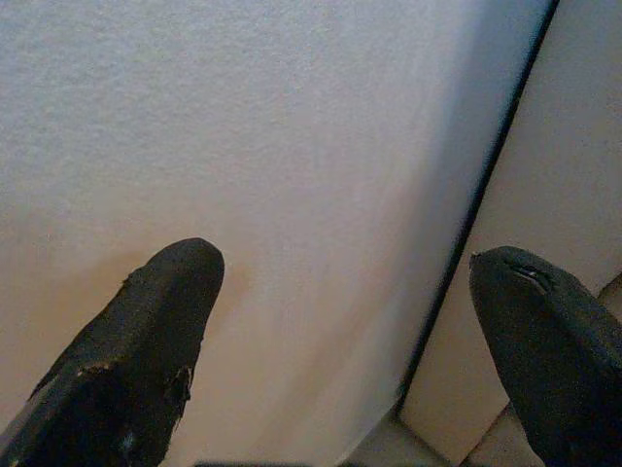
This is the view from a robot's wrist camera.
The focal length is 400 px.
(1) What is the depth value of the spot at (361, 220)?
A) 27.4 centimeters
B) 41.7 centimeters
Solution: A
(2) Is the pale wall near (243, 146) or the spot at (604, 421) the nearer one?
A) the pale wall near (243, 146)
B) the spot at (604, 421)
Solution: B
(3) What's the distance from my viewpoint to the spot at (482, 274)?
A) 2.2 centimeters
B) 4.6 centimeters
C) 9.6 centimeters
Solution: C
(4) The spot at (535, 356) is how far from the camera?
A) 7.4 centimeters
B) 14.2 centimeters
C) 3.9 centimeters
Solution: A
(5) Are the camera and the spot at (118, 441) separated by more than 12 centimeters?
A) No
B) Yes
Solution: A
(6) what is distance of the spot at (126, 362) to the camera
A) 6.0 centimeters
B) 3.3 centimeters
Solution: A
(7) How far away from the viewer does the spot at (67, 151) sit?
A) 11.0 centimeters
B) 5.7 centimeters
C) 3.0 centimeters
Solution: A
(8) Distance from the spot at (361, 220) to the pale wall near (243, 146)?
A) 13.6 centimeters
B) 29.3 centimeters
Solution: A
